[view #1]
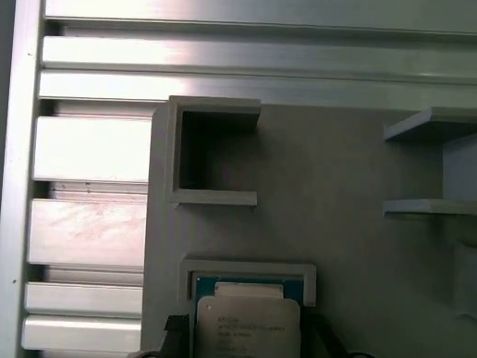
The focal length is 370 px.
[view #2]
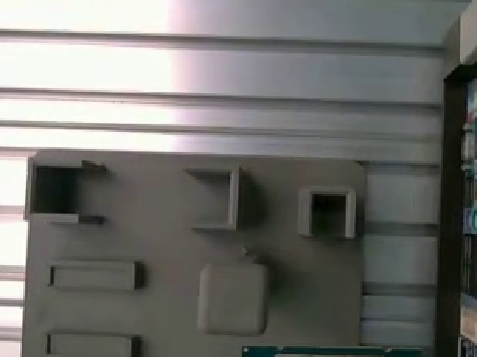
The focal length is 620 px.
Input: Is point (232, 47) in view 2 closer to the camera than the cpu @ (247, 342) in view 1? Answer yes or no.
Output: No.
